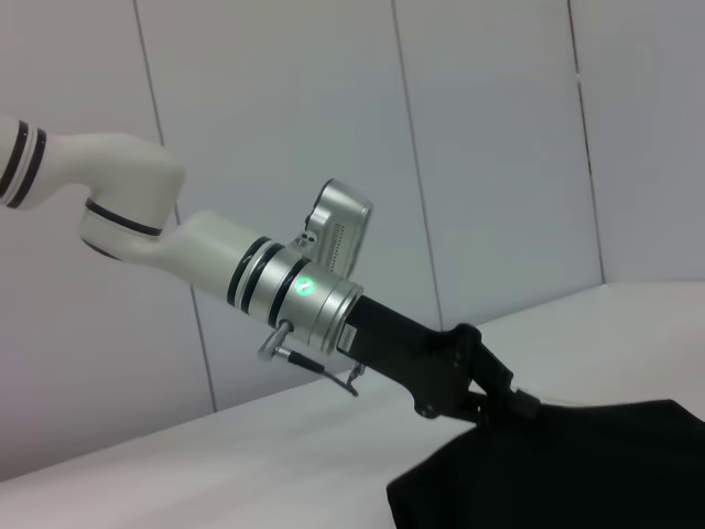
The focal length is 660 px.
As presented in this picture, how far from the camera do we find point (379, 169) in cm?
103.5

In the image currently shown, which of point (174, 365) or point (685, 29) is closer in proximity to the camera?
point (174, 365)

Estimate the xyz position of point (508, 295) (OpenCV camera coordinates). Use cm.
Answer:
(26.5, 5.3, 118.3)

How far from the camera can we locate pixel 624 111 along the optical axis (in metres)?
1.194

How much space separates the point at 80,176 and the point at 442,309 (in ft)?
2.307

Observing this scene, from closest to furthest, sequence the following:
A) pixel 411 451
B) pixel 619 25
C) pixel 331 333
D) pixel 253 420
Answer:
pixel 331 333 < pixel 411 451 < pixel 253 420 < pixel 619 25

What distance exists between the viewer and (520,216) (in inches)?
46.98

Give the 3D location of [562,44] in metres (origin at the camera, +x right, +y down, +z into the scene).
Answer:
(0.370, -0.404, 1.225)

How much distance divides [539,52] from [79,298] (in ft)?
2.862

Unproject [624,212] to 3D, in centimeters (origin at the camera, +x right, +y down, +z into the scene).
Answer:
(49.1, -10.0, 124.4)

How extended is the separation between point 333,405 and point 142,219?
35.8 cm

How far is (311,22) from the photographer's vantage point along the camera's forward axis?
96.5 cm

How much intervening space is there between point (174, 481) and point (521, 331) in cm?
58.0

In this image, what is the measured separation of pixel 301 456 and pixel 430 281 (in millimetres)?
513

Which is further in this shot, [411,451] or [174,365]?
[174,365]

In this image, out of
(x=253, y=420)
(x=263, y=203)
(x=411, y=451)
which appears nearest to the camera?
(x=411, y=451)

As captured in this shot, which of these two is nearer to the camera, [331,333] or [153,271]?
[331,333]

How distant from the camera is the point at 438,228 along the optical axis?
3.603ft

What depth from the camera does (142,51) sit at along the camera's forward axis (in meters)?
0.847

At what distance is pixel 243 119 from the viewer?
91.8 centimetres

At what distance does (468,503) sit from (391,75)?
74.9 cm

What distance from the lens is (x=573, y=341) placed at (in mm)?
906

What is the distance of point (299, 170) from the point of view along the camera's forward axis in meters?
0.962
